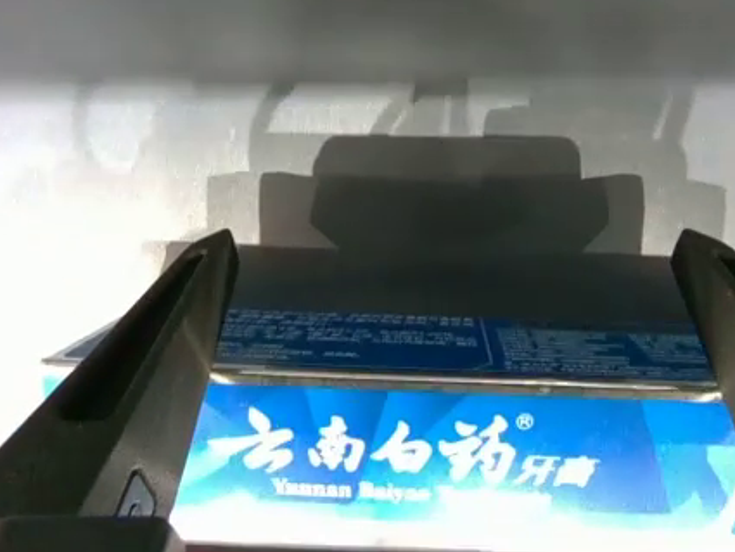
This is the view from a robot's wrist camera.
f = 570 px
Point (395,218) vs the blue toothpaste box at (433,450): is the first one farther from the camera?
yes
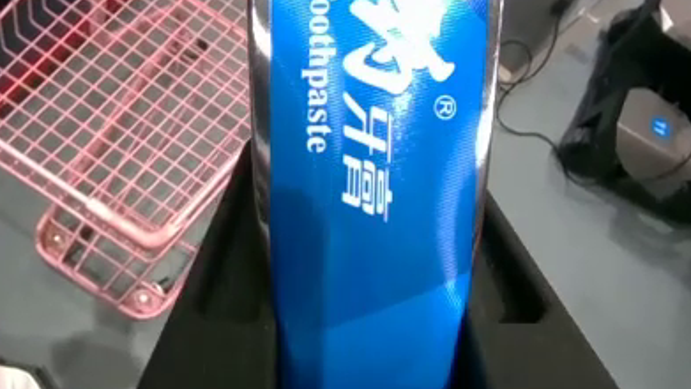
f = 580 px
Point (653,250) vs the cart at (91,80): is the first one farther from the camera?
yes
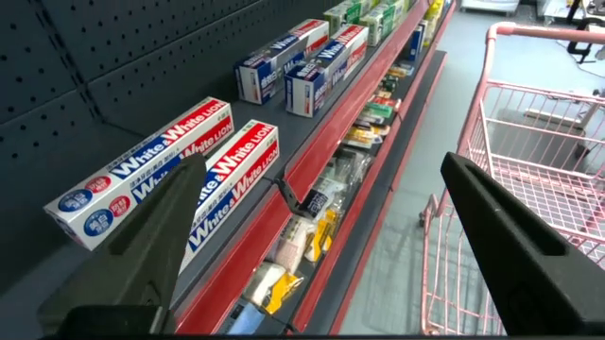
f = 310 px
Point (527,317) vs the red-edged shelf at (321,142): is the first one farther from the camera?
no
